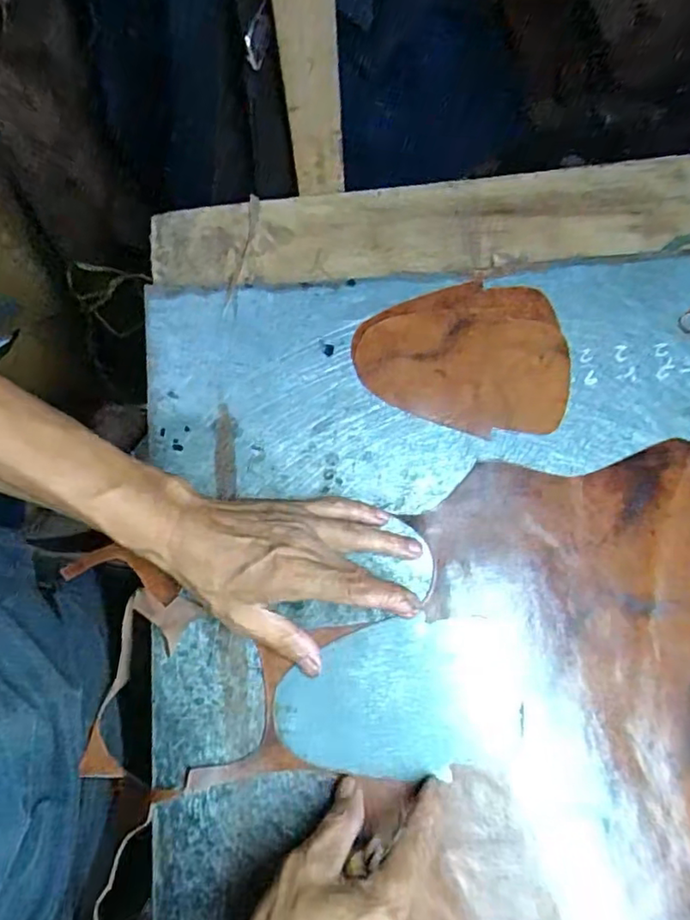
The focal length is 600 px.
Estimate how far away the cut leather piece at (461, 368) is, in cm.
44.4
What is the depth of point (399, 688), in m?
0.379
